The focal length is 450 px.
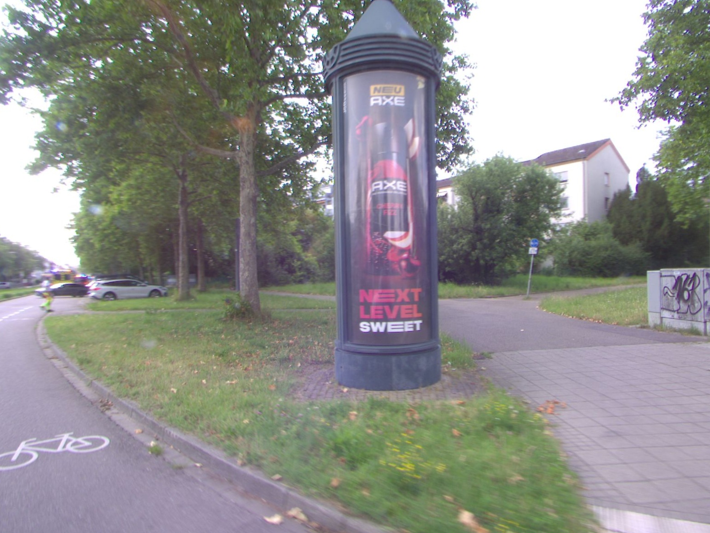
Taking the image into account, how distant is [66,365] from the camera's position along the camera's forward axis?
8248 millimetres

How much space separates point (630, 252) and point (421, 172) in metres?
43.0

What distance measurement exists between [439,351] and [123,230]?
29.0 metres

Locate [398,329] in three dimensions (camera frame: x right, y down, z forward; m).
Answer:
(0.56, 0.78, 5.79)

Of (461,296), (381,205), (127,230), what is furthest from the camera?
(127,230)

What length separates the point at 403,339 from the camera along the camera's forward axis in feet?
19.0

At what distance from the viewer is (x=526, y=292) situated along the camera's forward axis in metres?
25.3

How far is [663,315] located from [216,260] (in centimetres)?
5832

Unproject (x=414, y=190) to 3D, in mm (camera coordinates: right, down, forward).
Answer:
(778, -948, 5843)

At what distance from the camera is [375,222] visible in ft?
19.0

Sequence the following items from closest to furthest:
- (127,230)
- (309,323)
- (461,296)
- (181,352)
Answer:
(181,352)
(309,323)
(461,296)
(127,230)

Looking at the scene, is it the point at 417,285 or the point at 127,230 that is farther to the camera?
the point at 127,230

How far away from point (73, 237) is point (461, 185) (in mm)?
43936

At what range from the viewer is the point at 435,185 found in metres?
6.08

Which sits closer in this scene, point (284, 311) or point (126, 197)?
point (284, 311)

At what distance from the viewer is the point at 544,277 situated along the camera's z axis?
110 ft

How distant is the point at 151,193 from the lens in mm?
30419

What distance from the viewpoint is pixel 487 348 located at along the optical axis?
30.5 feet

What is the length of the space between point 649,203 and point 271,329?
149 ft

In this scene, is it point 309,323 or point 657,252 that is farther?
point 657,252

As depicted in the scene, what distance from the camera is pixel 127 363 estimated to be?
7.47 meters

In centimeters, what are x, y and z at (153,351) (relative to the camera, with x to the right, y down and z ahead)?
(-378, 154, 863)

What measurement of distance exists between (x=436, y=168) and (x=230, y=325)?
7.41m
